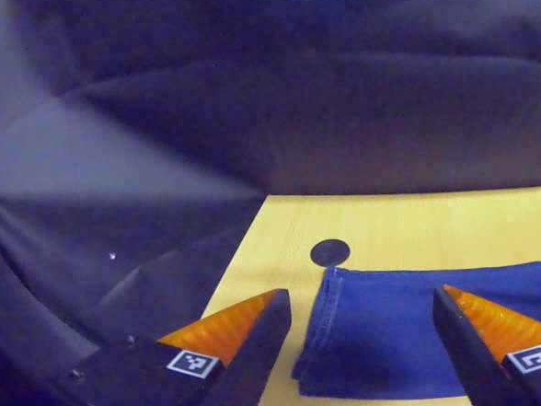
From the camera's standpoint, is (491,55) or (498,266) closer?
(491,55)

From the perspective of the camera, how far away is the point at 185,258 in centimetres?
51.1

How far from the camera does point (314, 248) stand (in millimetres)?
396

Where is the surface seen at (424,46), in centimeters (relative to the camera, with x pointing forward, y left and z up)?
(19.7, -12.8, 15.6)

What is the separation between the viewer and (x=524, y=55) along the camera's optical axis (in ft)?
0.530

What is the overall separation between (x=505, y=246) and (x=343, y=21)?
14.00 inches

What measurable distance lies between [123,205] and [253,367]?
1.354 feet

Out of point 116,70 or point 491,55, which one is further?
point 116,70

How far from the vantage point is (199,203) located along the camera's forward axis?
0.479 m

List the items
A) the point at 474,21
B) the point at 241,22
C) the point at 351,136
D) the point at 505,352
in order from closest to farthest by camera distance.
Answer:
the point at 505,352
the point at 474,21
the point at 241,22
the point at 351,136

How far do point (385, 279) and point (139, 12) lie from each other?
0.433 meters

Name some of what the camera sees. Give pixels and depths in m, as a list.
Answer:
- jeans (507,298): 0.225 m
- cuffs (332,340): 0.276 m
- table (434,229): 0.352 m

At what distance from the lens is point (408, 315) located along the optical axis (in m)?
0.268

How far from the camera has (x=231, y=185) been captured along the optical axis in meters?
0.470

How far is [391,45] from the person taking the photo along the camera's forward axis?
207 mm

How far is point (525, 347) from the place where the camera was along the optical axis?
0.202 ft

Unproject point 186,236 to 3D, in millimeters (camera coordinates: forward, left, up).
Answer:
(503, 150, -68)

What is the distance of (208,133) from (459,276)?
368mm
